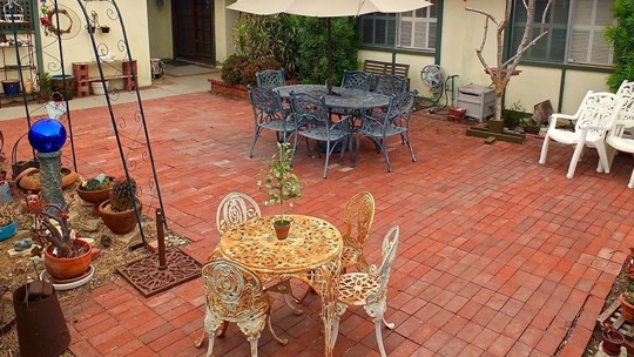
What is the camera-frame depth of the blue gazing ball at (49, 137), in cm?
448.4
